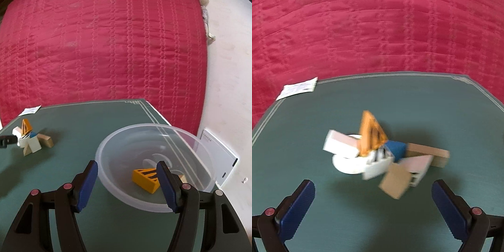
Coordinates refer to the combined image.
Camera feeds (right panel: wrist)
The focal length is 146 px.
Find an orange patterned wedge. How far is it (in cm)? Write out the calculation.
Position in the image: (371, 133)
Edges: (359, 132), (386, 136)
Apparent span = sqrt((386 - 359)^2 + (136 - 132)^2) = 27 px
Real span ≈ 3.5 cm
Distance = focal length * real span / apparent span = 146 * 3.5 / 27 = 18.9 cm
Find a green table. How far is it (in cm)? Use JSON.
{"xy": [350, 232], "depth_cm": 14.1}
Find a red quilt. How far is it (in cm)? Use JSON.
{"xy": [369, 32], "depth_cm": 42.9}
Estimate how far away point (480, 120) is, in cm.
27.7
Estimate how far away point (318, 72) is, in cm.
50.2
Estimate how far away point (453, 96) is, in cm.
35.6
